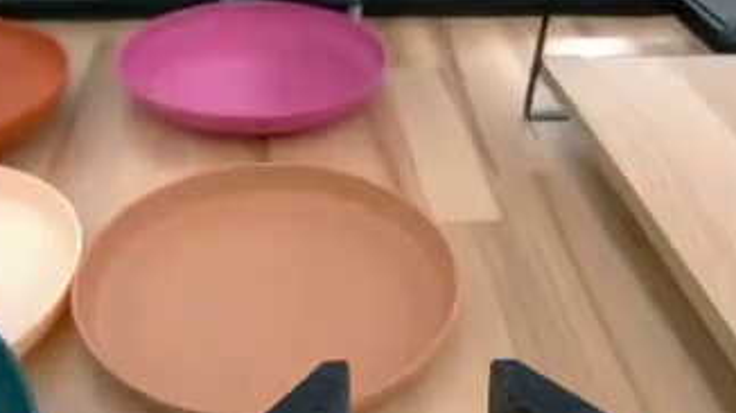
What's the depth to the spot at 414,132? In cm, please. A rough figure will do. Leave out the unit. 51
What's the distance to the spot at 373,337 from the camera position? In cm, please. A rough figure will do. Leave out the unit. 35
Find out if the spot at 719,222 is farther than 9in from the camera Yep
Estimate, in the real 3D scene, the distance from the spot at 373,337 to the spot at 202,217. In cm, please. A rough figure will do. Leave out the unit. 13
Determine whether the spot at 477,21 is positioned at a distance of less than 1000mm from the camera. Yep
